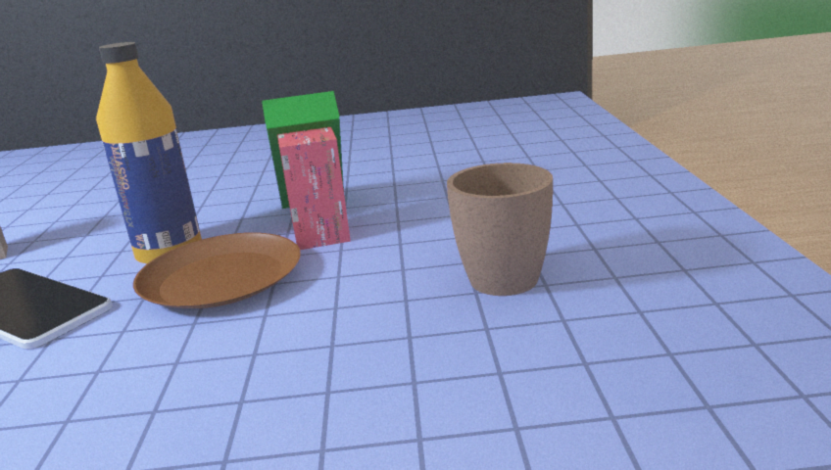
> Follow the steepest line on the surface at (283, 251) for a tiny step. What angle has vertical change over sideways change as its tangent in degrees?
33
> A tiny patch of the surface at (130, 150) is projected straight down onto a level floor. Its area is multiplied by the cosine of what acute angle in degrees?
90
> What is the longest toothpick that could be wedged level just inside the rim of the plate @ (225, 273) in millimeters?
137
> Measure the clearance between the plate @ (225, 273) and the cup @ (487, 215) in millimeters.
139
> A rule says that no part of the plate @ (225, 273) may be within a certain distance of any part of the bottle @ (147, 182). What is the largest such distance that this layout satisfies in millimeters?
5
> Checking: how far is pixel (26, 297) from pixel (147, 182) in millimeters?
138
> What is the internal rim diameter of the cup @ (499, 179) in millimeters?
70
